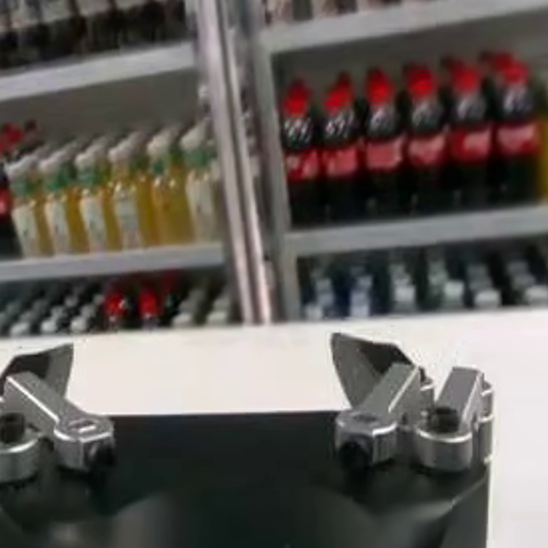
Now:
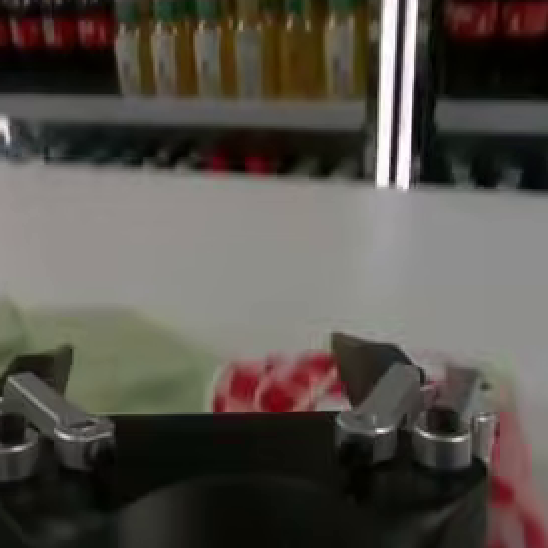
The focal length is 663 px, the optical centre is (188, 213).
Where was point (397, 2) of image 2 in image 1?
[234, 161]
